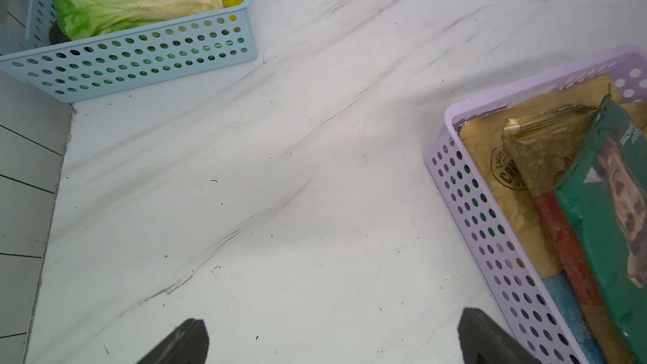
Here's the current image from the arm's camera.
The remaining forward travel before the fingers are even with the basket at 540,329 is 7.4 centimetres.
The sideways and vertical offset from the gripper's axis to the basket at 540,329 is 18.8 centimetres right and 10.9 centimetres down.
